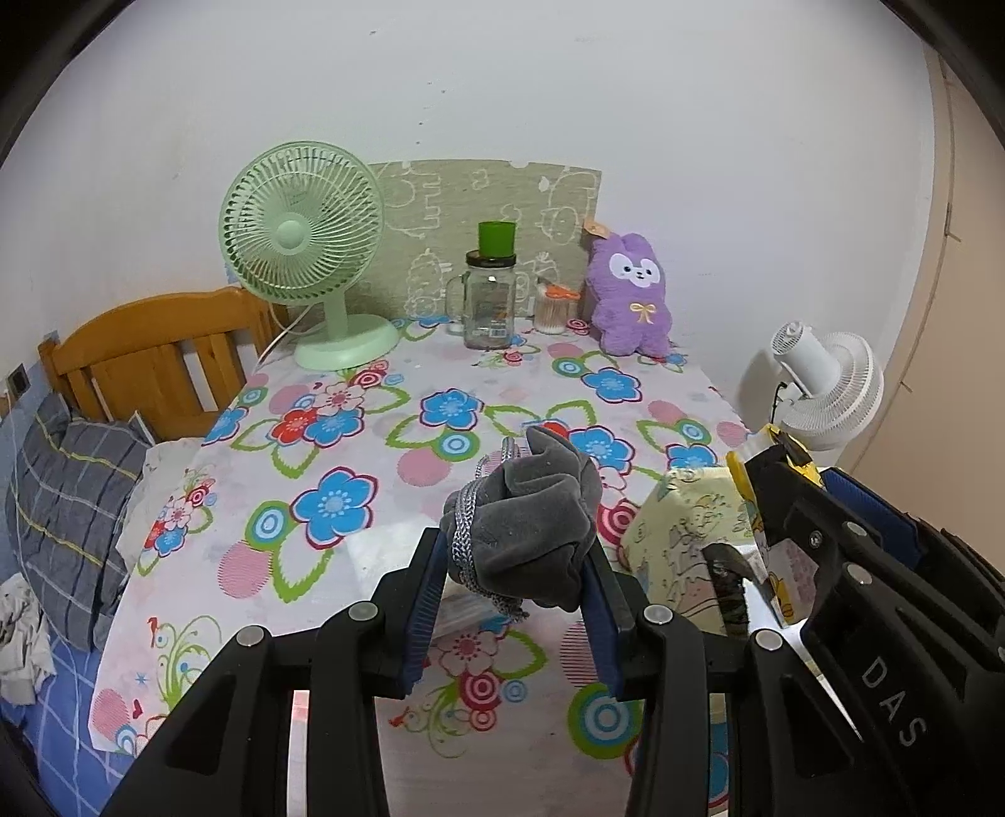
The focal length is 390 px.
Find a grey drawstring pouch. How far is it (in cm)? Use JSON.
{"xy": [534, 522], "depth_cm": 10.3}
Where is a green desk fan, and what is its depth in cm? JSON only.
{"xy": [304, 246], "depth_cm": 36.0}
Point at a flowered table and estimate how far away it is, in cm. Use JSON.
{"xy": [352, 440], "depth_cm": 39.6}
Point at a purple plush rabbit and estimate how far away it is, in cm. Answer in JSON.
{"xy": [632, 302], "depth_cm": 54.8}
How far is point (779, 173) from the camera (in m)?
0.49
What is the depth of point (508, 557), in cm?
10.2
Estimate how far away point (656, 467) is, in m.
0.38
